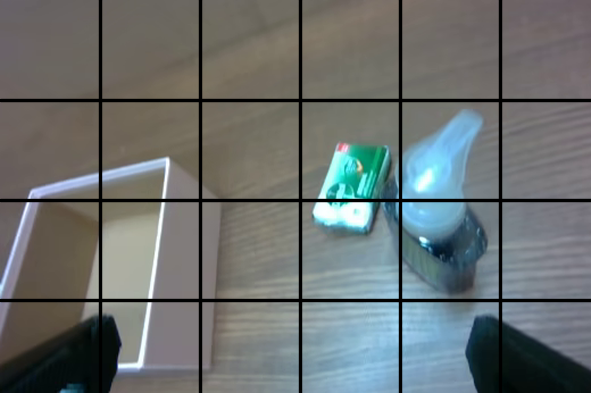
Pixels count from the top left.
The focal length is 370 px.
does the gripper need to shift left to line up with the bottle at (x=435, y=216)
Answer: no
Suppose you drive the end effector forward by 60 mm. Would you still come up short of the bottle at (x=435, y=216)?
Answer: yes
